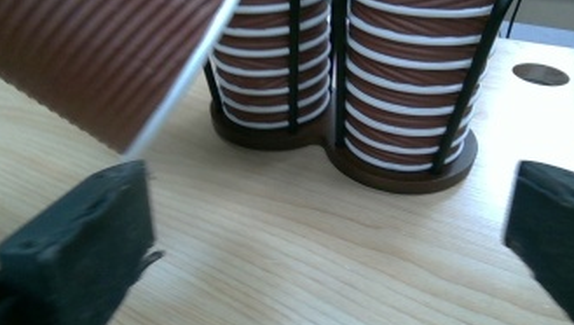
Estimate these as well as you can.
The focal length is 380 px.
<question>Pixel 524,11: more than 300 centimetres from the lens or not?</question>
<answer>No</answer>
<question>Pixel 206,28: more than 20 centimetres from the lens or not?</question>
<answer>No</answer>
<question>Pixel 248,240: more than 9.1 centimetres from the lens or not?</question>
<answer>Yes</answer>
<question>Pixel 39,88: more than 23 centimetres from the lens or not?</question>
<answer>No</answer>
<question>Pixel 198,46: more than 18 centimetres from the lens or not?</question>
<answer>No</answer>
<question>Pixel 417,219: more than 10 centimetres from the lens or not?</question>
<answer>Yes</answer>
